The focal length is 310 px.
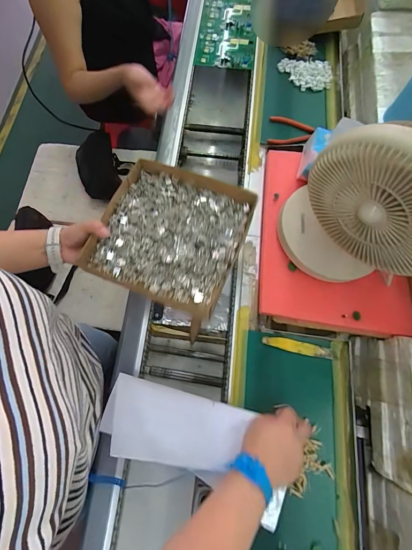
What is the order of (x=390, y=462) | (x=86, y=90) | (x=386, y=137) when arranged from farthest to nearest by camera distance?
(x=86, y=90) → (x=390, y=462) → (x=386, y=137)

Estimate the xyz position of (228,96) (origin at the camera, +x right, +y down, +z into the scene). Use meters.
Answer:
(0.065, -0.549, 0.893)

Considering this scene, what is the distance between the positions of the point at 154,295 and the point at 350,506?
0.453 metres

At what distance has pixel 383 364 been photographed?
2.018ft

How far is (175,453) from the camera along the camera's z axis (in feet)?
1.569

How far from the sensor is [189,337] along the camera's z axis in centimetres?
67.6

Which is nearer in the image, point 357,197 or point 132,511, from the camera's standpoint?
point 357,197

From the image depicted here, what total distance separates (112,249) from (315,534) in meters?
0.539

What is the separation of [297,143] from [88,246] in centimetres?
52.2

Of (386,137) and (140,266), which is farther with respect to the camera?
(140,266)

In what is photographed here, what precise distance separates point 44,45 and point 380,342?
6.370 ft

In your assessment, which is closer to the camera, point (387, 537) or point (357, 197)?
point (357, 197)

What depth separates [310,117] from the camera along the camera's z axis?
0.850m

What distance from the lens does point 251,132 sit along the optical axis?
65.1 centimetres

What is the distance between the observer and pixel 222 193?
51.4cm

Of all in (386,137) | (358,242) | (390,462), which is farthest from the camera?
(390,462)

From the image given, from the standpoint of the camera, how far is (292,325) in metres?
0.610

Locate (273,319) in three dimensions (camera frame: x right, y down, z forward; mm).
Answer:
(119, 77, 609)

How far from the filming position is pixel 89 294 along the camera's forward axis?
2.699 feet

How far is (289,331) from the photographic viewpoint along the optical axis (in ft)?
2.023

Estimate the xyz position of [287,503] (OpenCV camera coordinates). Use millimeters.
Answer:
(122, 358, 568)

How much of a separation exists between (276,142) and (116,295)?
55.5 cm

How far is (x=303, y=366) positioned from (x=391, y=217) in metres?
0.310
